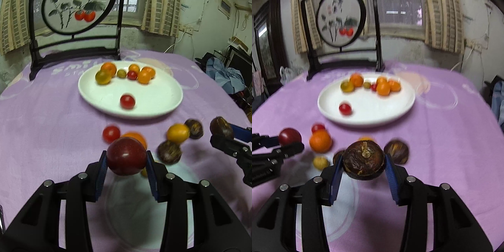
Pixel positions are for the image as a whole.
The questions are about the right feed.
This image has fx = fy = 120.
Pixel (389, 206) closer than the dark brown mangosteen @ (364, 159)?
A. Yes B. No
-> B. No
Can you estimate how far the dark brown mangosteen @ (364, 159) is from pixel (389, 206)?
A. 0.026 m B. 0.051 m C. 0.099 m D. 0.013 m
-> C. 0.099 m
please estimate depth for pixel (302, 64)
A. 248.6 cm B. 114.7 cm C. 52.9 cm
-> B. 114.7 cm
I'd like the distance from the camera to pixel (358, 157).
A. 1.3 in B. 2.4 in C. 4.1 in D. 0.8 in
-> C. 4.1 in
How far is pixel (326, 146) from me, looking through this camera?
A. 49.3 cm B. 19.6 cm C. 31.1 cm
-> B. 19.6 cm
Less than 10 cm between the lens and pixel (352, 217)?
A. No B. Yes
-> A. No
